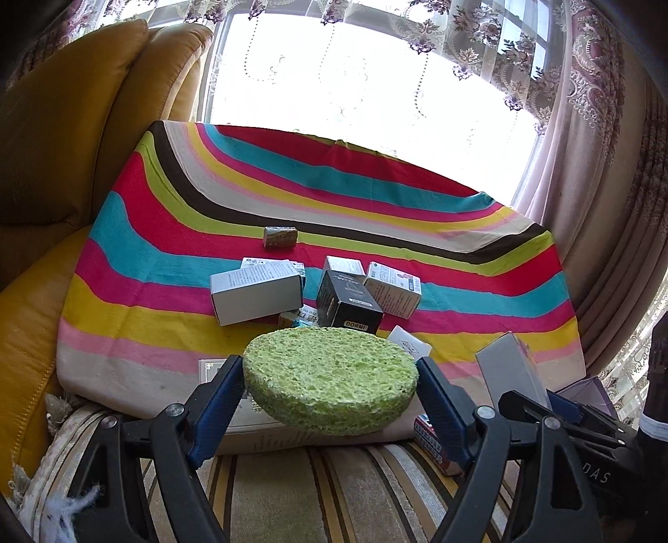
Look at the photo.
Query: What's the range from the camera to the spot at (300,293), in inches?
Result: 9.5
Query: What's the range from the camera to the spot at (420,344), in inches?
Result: 8.5
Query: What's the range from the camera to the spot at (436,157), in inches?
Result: 25.0
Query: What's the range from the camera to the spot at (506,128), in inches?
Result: 21.4
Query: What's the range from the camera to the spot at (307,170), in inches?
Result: 22.9
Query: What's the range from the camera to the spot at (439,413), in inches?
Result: 3.1
